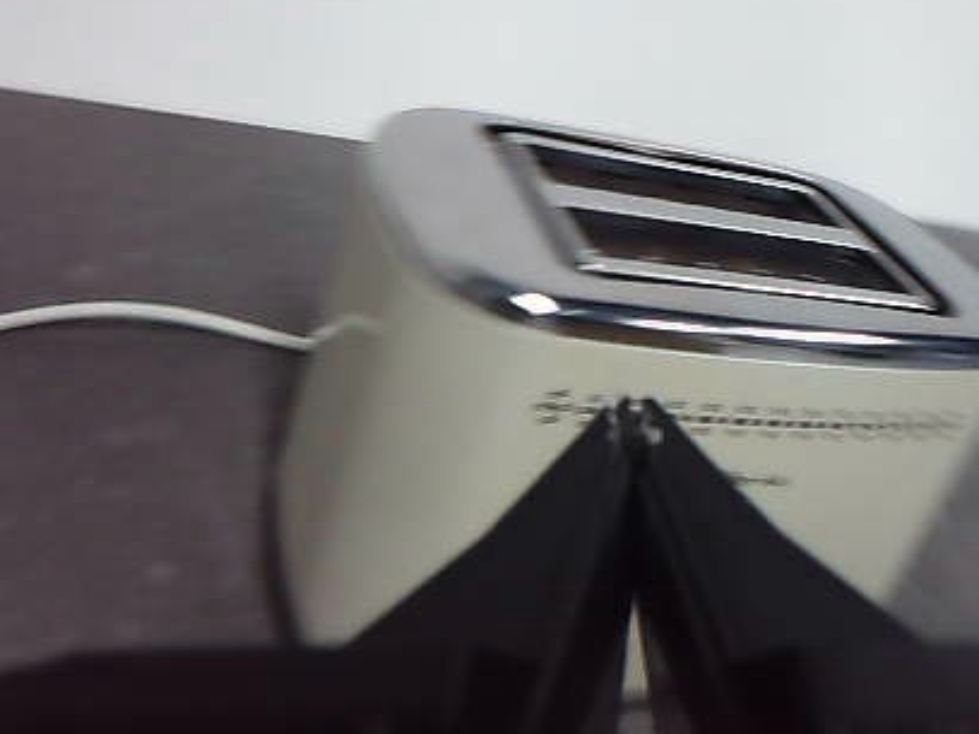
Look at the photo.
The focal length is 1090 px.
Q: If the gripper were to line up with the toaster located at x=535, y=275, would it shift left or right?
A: Left
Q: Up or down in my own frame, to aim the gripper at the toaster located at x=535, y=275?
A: Down
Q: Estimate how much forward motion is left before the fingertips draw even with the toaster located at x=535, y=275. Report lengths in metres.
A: About 0.181 metres
